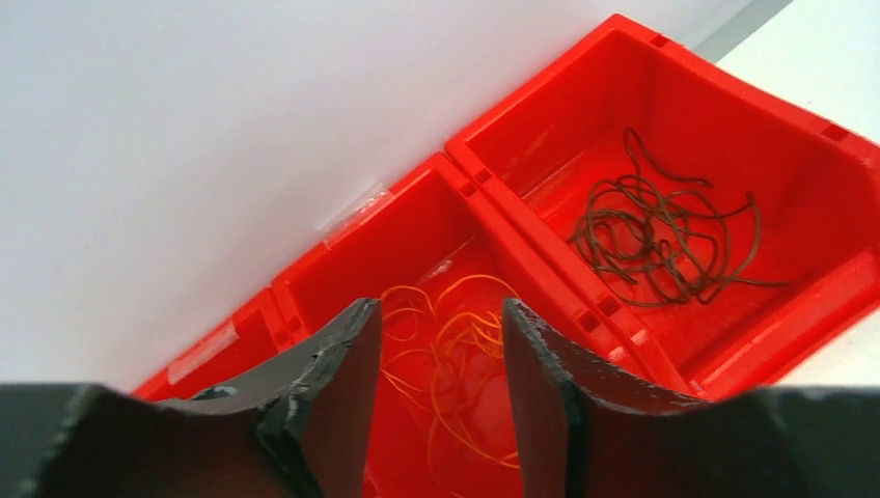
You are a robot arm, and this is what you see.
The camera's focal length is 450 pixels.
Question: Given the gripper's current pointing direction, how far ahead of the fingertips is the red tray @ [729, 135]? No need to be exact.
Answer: about 10 centimeters

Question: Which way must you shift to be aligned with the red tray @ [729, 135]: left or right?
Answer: right

